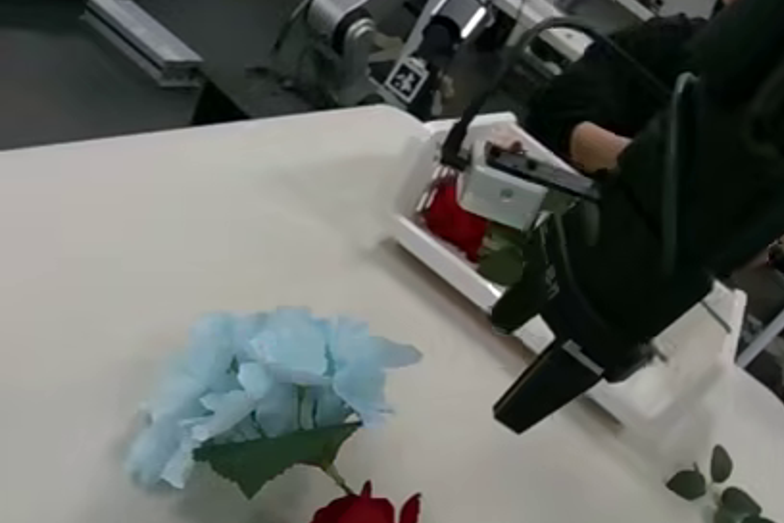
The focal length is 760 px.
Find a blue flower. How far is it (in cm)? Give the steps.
Location: (287, 370)
Opposite edges: (147, 416), (385, 339)
Size in pixels = sqrt((385 - 147)**2 + (416 - 339)**2) = 250 px
Real size ~ 12.9 cm
Depth = focal length * real size / size in pixels = 760 * 12.9 / 250 = 39.2 cm
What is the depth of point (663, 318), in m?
0.380
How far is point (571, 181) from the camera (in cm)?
38.3
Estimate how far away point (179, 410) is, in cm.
37.9
